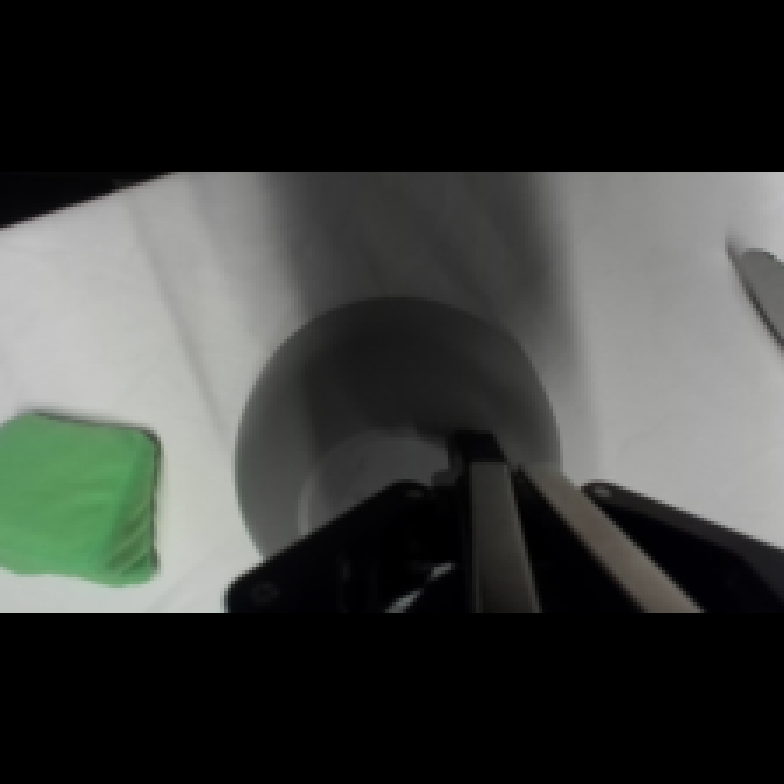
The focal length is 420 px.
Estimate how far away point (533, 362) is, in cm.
22.4
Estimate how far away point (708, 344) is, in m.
0.22
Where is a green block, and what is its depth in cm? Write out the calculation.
Location: (78, 498)
Opposite edges: (76, 574), (81, 424)
Size in pixels = sqrt((81 - 76)^2 + (574 - 424)^2) = 150 px
Actual size: about 7.6 cm
Depth = focal length * actual size / size in pixels = 420 * 7.6 / 150 = 21.3 cm
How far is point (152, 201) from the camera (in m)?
0.20
